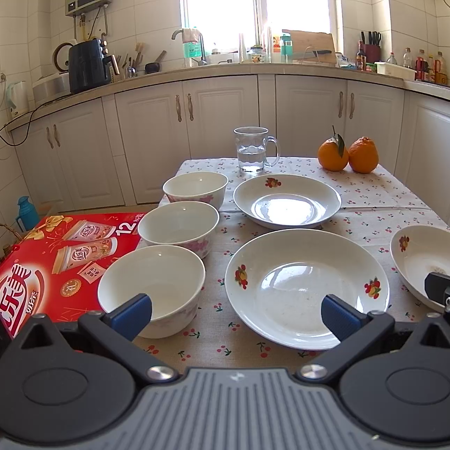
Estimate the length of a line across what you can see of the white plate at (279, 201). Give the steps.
Physical size ≈ 17.5 cm
Opposite edges: (234, 201), (340, 201)
Size in the image = 340 - 234 = 106 px
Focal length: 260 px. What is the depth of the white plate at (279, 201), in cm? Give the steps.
Depth = focal length × physical size / size in the image = 260 × 17.5 / 106 = 42.9 cm
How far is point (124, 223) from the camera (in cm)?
48.4
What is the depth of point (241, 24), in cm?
134.3
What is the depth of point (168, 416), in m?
0.044
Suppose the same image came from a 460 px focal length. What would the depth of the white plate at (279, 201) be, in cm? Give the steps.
Depth = focal length × physical size / size in the image = 460 × 17.5 / 106 = 75.9 cm
